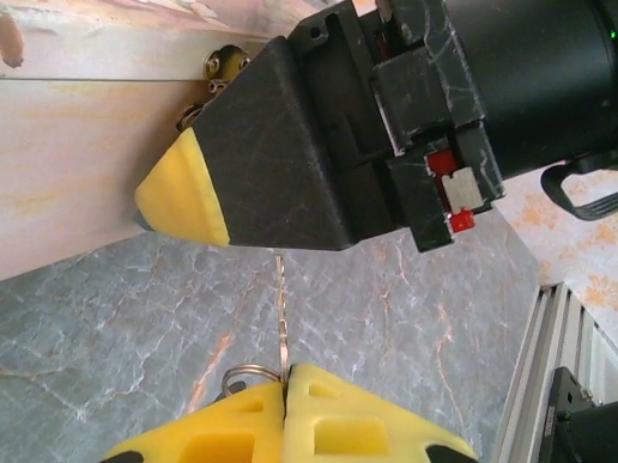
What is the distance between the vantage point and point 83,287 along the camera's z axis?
0.215 m

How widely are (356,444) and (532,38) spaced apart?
0.100 metres

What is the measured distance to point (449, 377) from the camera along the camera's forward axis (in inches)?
15.07

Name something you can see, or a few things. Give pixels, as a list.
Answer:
- key (282, 302)

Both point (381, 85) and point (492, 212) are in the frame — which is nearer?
point (381, 85)

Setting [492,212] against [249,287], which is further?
[492,212]

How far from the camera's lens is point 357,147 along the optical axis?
0.128 meters

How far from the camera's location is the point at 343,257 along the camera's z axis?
369 mm

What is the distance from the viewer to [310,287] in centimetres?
32.5

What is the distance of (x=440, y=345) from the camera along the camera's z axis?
0.398 meters

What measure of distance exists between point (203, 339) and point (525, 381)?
0.354 metres

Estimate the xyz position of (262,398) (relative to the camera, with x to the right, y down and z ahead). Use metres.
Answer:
(-0.008, 0.028, 0.080)

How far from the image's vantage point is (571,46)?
0.370 ft

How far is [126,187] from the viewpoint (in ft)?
0.531

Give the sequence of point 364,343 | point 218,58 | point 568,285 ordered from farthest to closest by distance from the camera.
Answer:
point 568,285, point 364,343, point 218,58

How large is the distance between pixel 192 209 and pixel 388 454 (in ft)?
0.305

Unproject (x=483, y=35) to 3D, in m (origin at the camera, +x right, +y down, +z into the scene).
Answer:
(0.043, -0.048, 0.116)

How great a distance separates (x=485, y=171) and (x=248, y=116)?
62mm
